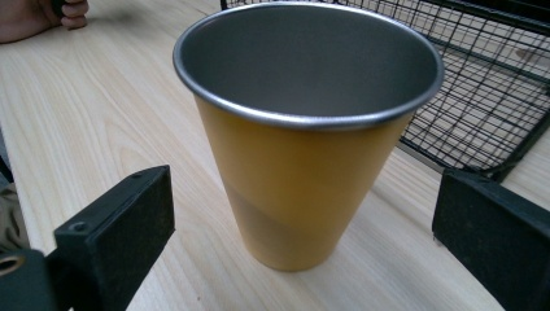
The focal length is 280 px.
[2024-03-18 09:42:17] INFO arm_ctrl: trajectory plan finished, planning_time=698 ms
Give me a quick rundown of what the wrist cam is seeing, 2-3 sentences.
A tapered metal cup with a yellow-orange outside stands upright on a light wood-grain surface, with a dark gripper jaw on either side of it. Behind it is a black wire mesh basket or rack. Part of a person's hand shows in the top left corner.
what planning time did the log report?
The log reported a planning time of 698 ms.
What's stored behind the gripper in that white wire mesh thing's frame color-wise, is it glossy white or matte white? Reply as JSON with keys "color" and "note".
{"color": "black", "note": "the wire mesh is black, not white"}
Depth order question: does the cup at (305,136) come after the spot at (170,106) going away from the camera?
No.
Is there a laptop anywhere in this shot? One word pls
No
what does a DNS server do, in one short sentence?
It translates domain names into IP addresses.
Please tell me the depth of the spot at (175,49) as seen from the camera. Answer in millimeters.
88mm.
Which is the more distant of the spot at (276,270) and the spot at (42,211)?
The spot at (42,211).
